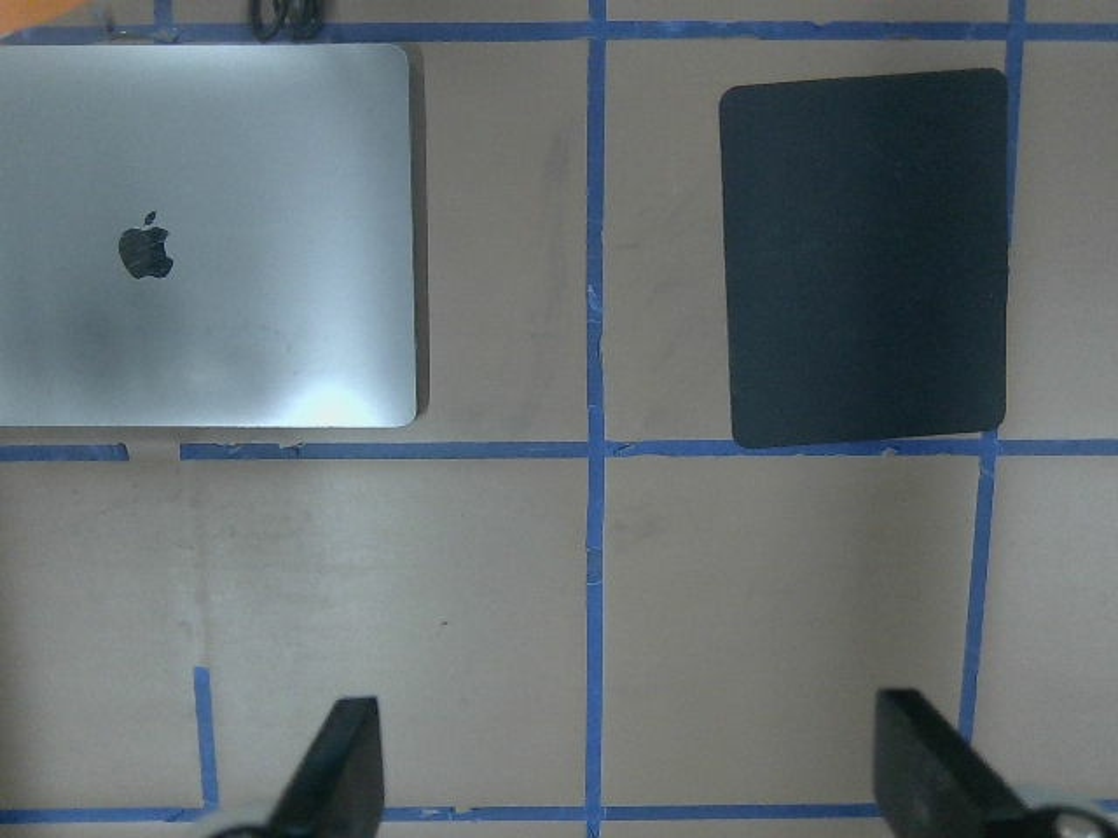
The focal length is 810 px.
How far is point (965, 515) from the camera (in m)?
0.496
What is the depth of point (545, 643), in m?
0.506
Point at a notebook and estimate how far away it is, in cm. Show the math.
Pixel: (207, 199)
Endpoints: (207, 46), (207, 425)
Size in the image = 425 - 46 = 379 px
Real size ~ 21.4 cm
Distance = focal length * real size / size in the image = 810 * 21.4 / 379 = 45.7 cm
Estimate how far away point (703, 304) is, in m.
0.474
